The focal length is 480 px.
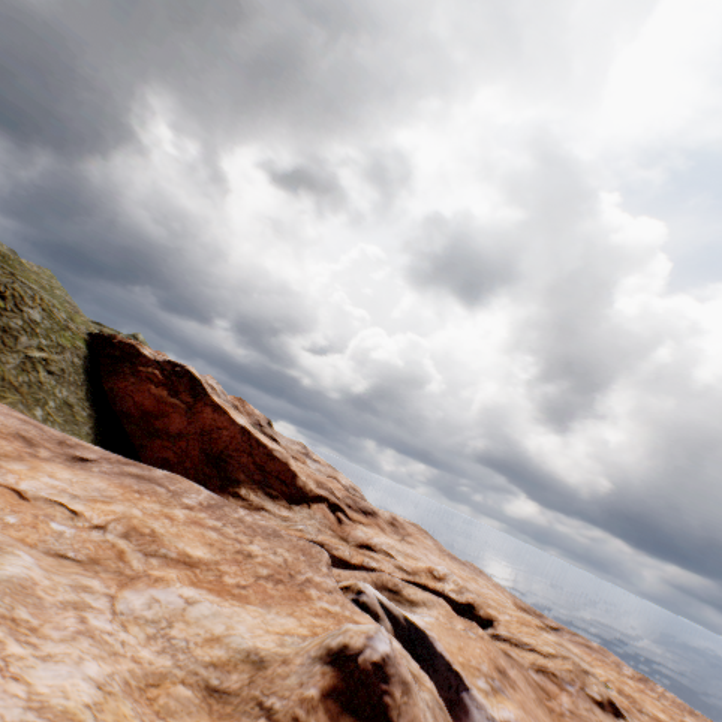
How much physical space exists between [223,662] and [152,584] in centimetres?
461

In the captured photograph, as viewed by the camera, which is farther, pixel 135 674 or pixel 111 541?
pixel 111 541

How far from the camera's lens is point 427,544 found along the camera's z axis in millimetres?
51369

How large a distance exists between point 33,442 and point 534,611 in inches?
2082

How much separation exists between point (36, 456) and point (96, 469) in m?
2.77

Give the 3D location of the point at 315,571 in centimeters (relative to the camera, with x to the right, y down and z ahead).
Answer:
(-224, 1033, 2280)

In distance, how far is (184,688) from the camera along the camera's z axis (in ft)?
41.3

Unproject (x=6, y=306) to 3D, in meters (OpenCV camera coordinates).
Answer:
(-27.05, -4.00, 36.44)

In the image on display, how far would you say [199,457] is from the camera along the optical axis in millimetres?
38485

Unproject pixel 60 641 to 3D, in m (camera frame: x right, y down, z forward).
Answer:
(-7.45, 7.00, 11.45)

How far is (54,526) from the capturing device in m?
18.1

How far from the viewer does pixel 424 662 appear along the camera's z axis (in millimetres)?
20904

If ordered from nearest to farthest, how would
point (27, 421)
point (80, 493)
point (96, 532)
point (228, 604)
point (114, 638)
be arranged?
point (114, 638) < point (228, 604) < point (96, 532) < point (80, 493) < point (27, 421)

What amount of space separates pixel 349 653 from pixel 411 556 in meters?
31.0

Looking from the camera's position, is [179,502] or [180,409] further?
[180,409]

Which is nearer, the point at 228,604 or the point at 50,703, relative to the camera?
the point at 50,703

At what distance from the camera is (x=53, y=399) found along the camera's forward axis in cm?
3417

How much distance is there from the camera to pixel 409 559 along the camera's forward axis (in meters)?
42.4

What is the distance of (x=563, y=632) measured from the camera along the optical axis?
51405 mm

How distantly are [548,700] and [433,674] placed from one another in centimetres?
1029

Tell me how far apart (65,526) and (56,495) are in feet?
8.20

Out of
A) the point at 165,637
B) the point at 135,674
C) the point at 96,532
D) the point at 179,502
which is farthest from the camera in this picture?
the point at 179,502

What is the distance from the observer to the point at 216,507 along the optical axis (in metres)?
25.6
